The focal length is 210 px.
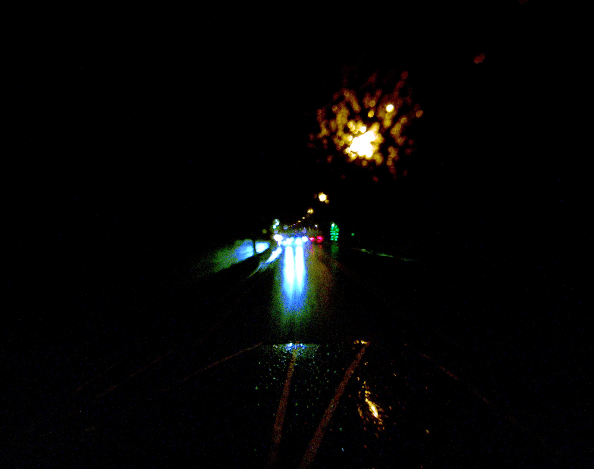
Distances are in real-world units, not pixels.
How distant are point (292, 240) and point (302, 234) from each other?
2765 cm

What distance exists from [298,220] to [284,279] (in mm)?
42959

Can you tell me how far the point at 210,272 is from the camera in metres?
7.37

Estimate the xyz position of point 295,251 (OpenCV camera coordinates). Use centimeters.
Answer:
(-40, 206, 2986)

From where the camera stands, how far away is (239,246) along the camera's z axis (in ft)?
37.9

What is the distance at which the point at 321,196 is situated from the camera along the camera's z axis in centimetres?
1831

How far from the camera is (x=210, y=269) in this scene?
7.44 meters

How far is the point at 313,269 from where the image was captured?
387 inches

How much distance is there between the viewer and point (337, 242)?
32.7 meters

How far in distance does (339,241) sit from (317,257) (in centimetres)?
1950

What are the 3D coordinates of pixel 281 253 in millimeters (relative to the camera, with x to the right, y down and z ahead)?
(-1503, 1552, 18984)

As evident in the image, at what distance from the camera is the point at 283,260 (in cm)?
1392

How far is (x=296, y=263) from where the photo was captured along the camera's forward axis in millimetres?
12179

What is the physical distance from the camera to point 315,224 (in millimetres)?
56240

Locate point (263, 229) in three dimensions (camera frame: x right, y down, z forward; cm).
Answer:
(-344, -75, 2074)

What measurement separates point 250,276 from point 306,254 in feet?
31.3
